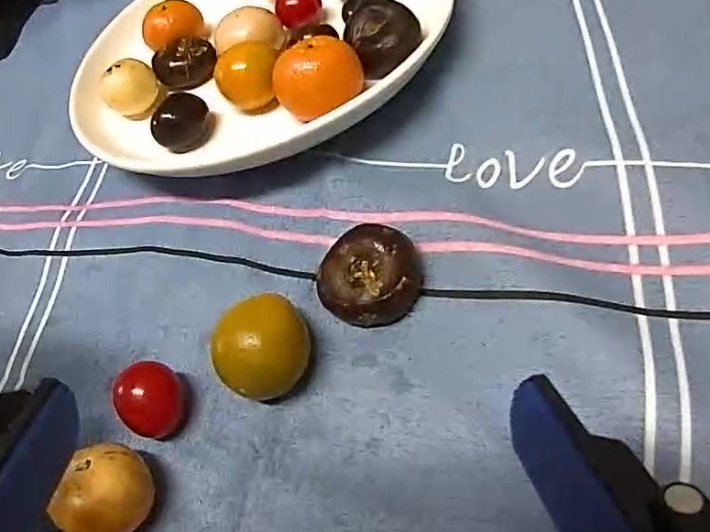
Question: Turning the camera which way, right or left, would fail to move the red fruit near x=147, y=397 toward the centre of the frame?
Answer: right

Question: If a crop mistakenly cut the red fruit near x=147, y=397 out of the photo, which half was kept, right or left?
Answer: right

